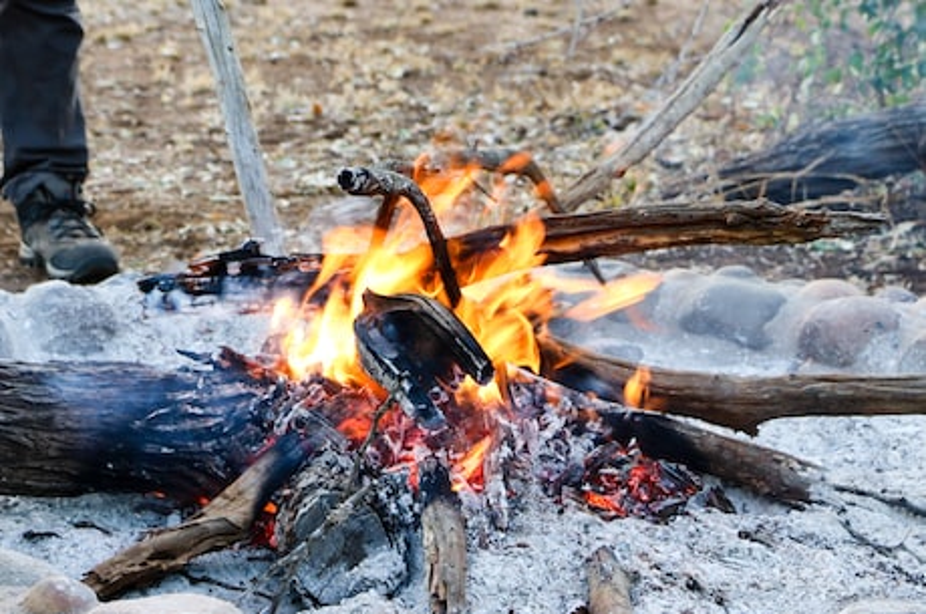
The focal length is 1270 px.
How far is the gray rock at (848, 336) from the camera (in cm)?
284.6
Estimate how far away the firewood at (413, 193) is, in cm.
211.3
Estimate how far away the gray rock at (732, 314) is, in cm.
305.5
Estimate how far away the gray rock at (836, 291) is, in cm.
306.4
